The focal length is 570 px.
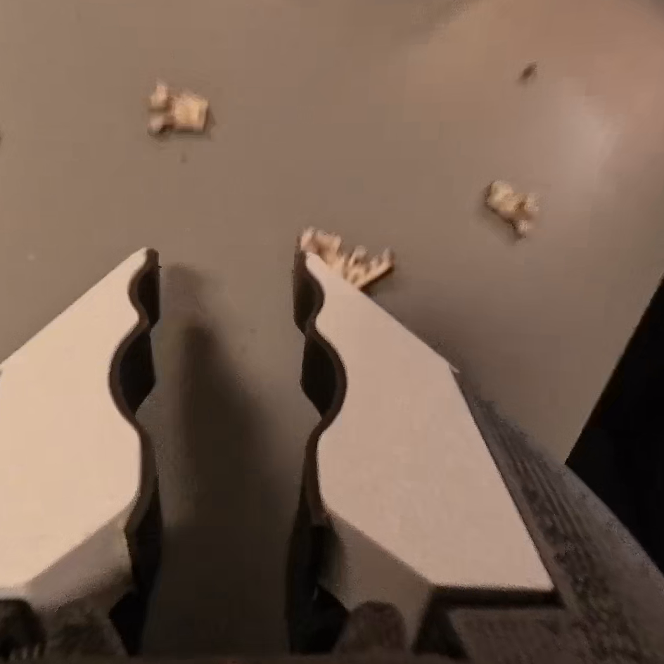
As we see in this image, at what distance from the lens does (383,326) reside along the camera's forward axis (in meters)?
0.110

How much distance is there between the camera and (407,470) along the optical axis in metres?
0.081

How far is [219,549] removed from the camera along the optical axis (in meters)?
0.141

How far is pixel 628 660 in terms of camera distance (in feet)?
0.211

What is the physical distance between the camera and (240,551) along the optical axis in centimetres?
14.4

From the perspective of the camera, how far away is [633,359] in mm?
373

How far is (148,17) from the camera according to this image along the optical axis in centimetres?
19.6

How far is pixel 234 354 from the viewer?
16.2 centimetres

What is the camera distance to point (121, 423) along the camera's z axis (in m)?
0.080
